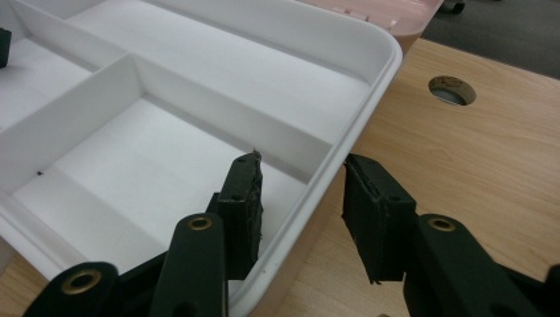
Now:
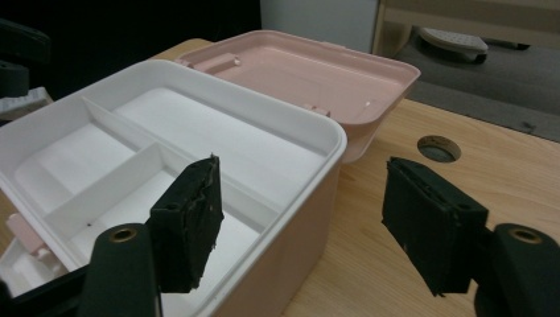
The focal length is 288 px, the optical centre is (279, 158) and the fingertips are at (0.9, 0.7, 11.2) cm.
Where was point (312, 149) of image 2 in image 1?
[343, 72]
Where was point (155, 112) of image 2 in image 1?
[123, 25]
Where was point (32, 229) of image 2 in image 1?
out of view
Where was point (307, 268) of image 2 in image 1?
[321, 226]
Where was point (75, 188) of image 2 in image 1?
[5, 120]
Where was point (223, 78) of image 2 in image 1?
out of view
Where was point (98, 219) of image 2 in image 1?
[53, 166]
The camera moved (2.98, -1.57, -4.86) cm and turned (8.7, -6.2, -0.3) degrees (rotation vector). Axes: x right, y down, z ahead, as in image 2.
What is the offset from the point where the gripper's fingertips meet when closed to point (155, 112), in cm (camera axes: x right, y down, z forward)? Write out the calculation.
Match in image 1: (123, 25)
Lens distortion: small
Corrected for the turn = (123, 25) rotated by (-8.7, 6.2, 0.3) degrees = (169, 79)
Shift in y = 79 − 112 = -33 px
Pixels from centre = 79 − 158 = -79 px
Depth = (focal length × move down − pixels from centre × move ahead) / shift = (288 × (-1.57) − (-79) × (-4.86)) / (-33) = (-452.16 − 383.94) / (-33) = -836.1 / (-33) = 25.3 cm
Right of the camera = (x − centre x) × depth / focal length = (155 − 279) × 25.3 / 288 = -10.9 cm
Down from the camera = (y − centre y) × depth / focal length = (112 − 158) × 25.3 / 288 = -4.0 cm
Offset = (right, down, depth) − fingertips = (-10.9, -4.0, 25.3) − (0.9, 0.7, 11.2) = (-11.8, -4.7, 14.1) cm
Between the fingers? no
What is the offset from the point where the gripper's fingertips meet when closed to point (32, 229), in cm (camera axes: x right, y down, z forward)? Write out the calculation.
Match in image 1: out of view, so can't triangulate
Depth by eye ≈ 14.3 cm
Right of the camera ≈ -12.4 cm
Down from the camera ≈ 3.6 cm
Offset = (right, down, depth) − fingertips = (-12.4, 3.6, 14.3) − (0.9, 0.7, 11.2) = (-13.3, 2.9, 3.1) cm
Between the fingers? no
